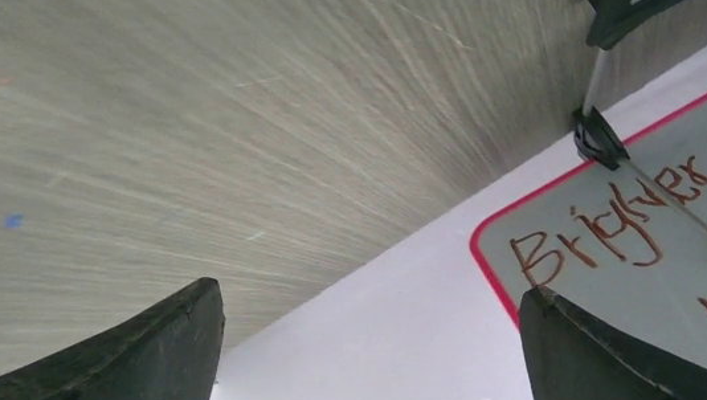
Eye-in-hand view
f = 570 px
The surface at (78, 395) lies at roughly 8 cm from the camera.
The distance from the surface at (78, 395) to the surface at (235, 143) is 14 cm.
From the viewpoint of this photo, the surface at (614, 58) is 30 cm away.
The z-distance from the camera to the surface at (393, 81) is 22 cm.
How much farther the surface at (601, 254) is than the surface at (278, 45) from the camera: 12 cm.
